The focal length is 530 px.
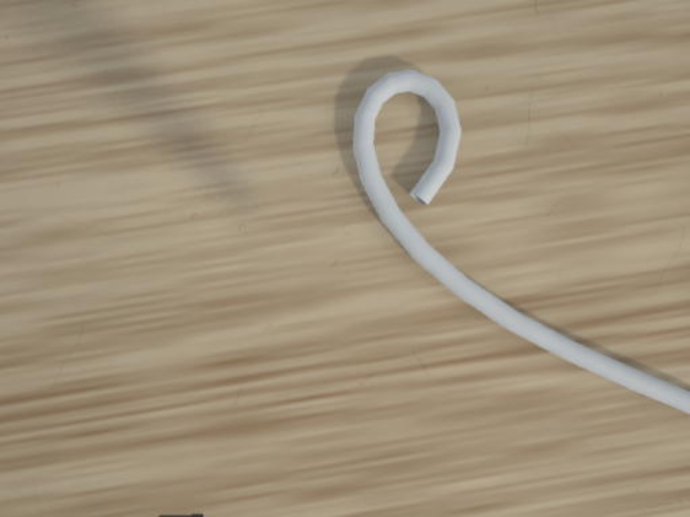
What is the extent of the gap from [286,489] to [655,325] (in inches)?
5.15

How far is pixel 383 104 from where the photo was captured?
0.558ft

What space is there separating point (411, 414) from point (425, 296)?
38 millimetres

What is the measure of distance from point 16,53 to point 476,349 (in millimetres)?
174

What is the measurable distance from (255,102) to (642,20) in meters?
0.129

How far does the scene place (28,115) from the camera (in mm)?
167

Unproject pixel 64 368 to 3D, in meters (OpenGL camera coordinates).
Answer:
(-0.089, -0.035, -0.167)

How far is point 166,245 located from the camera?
16.8 cm

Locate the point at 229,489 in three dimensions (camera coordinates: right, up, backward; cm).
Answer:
(-3.7, -7.4, -16.9)

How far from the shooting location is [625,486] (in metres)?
0.172

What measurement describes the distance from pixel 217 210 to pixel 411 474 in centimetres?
10.5

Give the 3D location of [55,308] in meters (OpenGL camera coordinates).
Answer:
(-0.092, -0.016, -0.167)

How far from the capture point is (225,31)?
169mm

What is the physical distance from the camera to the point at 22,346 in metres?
0.167

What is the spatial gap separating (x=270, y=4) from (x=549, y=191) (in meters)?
0.108

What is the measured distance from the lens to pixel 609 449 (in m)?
0.172

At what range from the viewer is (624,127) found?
0.565ft

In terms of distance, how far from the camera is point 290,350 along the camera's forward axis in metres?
0.169
